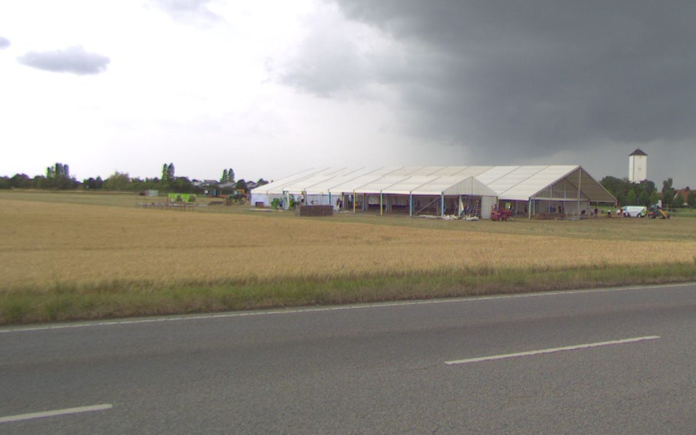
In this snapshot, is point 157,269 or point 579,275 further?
point 157,269

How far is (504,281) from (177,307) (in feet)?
19.0

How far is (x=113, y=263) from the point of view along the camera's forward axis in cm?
1423

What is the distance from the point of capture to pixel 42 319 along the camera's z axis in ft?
28.2

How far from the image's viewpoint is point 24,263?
47.3ft

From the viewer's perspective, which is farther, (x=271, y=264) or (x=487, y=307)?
(x=271, y=264)

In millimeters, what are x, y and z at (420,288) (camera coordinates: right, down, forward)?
(1284, 1188, 10885)

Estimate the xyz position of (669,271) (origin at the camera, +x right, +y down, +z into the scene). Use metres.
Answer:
(7.32, 1.21, 13.30)

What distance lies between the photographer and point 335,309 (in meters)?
9.13

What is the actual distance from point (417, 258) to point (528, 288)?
499cm

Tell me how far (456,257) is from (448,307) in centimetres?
691

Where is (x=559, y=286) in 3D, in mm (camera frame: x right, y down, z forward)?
(4007, 1272, 11355)

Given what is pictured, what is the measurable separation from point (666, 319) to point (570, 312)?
1.28 meters

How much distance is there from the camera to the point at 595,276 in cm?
1243

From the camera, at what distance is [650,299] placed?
9.65 metres

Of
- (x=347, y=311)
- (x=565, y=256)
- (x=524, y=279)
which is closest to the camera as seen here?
(x=347, y=311)

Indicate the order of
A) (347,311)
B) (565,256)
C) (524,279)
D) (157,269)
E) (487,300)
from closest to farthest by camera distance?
1. (347,311)
2. (487,300)
3. (524,279)
4. (157,269)
5. (565,256)

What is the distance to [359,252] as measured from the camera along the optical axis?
1750cm

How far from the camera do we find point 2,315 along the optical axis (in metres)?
8.68

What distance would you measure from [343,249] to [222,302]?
8.59 metres

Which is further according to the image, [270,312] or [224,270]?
[224,270]

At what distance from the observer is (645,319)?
7831 mm

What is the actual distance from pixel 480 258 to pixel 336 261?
371 centimetres
